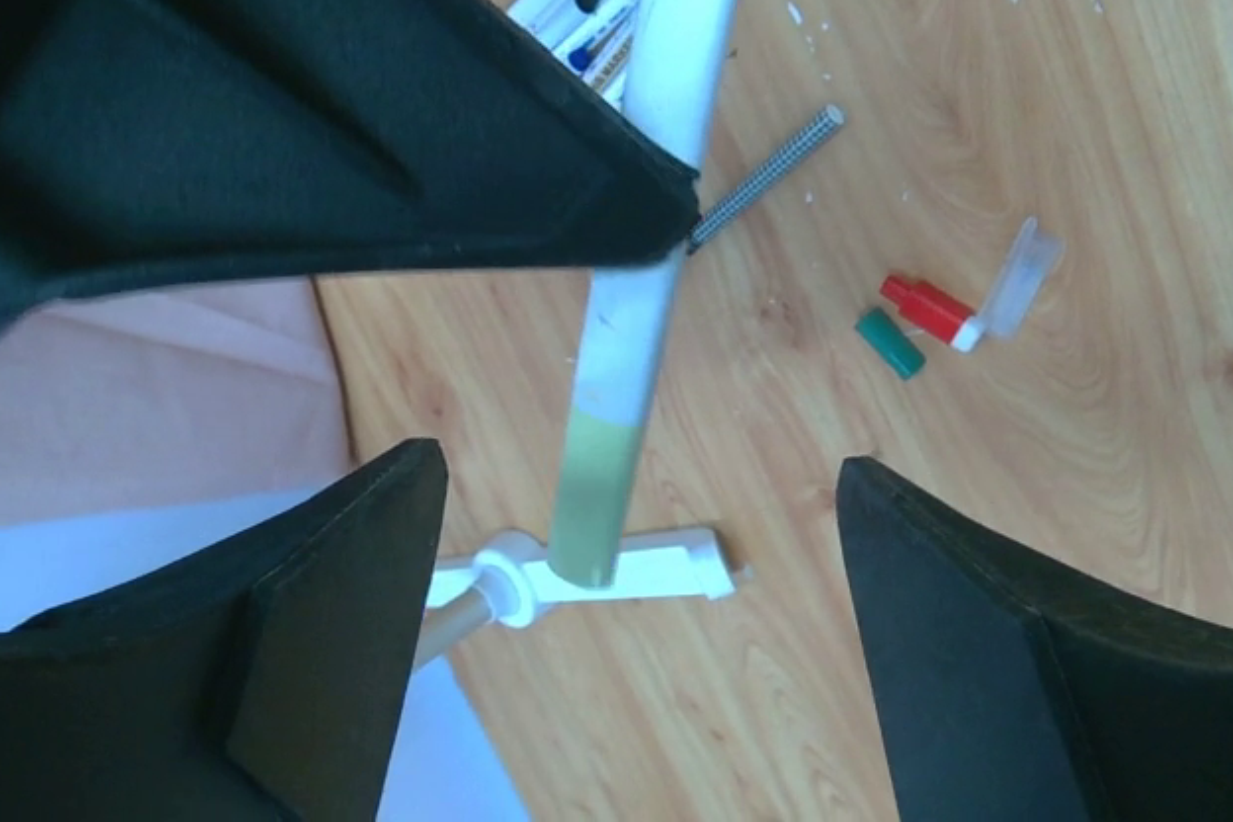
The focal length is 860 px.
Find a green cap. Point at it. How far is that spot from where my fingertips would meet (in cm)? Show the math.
Where the fingertips would meet: pixel (637, 463), depth ≈ 14.9 cm
Green cap: pixel (880, 332), depth ≈ 34.1 cm
Forward = object depth - fingertip depth = 34.1 - 14.9 = 19.2 cm
Right of the fingertips ≈ 9.6 cm
Down from the fingertips ≈ -2.8 cm
Straight-line distance = √(forward² + right² + down²) = √(19.2² + 9.6² + (-2.8)²) = 21.6 cm
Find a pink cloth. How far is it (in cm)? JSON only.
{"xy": [153, 398], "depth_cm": 53.6}
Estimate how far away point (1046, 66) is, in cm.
27.7
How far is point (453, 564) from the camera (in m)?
0.610
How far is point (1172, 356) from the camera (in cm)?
28.7
